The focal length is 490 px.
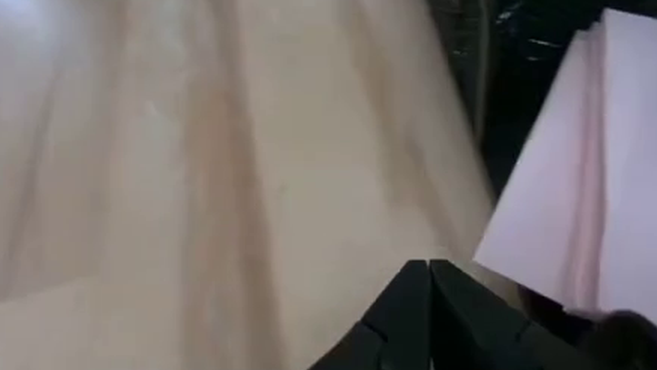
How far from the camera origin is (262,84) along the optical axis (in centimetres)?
16.9

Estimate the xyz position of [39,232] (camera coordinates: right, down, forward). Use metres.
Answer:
(-0.082, 0.014, 0.148)

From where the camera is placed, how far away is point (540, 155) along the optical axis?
109 millimetres

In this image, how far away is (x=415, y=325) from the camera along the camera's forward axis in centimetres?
7.1

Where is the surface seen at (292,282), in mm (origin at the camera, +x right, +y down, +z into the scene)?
(-9, 24, 122)

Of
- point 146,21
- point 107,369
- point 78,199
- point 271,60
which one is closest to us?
point 107,369

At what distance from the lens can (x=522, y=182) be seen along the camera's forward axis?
107 millimetres

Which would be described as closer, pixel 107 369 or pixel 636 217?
pixel 636 217

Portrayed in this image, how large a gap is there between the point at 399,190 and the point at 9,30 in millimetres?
185

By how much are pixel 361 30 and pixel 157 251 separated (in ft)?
0.33

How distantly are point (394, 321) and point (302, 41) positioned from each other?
0.13 m

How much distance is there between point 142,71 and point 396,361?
0.522ft

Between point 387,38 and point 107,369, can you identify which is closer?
point 107,369

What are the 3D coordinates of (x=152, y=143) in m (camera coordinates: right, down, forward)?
(-0.055, -0.013, 0.162)

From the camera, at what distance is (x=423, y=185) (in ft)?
0.43

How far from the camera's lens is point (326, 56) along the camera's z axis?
171mm

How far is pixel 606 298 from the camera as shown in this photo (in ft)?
0.28

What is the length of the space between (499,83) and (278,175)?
0.07 meters

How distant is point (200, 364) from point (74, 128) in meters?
0.10

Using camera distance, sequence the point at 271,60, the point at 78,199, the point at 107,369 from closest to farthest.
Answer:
the point at 107,369 → the point at 78,199 → the point at 271,60

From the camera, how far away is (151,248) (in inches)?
5.39

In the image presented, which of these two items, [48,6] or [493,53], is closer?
[493,53]

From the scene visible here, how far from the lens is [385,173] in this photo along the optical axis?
0.447 feet
